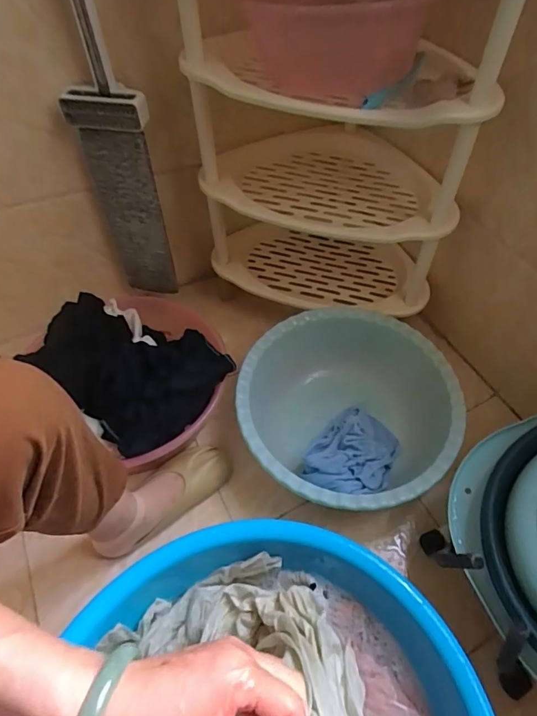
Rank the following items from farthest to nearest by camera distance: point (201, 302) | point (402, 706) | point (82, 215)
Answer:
point (201, 302)
point (82, 215)
point (402, 706)

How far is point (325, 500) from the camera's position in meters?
0.640

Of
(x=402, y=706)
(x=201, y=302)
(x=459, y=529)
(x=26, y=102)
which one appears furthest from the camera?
(x=201, y=302)

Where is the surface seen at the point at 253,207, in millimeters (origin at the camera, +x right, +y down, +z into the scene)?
(-23, -266, 774)

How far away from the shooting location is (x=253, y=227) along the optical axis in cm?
101.1

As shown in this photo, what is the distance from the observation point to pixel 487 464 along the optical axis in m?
0.623

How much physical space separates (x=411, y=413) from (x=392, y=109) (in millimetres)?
512

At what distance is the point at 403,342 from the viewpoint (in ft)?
2.674

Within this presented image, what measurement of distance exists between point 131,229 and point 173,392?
36.5 cm

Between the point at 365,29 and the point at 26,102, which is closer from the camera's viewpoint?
the point at 365,29

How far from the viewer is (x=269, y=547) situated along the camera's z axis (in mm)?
574

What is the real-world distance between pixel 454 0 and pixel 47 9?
23.93 inches

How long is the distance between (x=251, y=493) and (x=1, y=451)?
491mm

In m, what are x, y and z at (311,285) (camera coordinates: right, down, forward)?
(0.098, -0.162, 0.964)

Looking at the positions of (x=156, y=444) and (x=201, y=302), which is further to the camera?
(x=201, y=302)

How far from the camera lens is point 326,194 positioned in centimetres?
83.3

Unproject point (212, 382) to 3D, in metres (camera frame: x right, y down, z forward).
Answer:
(-0.087, 0.038, 0.735)

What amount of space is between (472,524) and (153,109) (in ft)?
2.919

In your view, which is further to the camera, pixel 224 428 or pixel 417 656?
pixel 224 428

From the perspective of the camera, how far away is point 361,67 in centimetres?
64.1

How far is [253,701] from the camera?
0.255 metres

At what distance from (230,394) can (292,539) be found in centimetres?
36.4

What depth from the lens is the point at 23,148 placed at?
722 millimetres
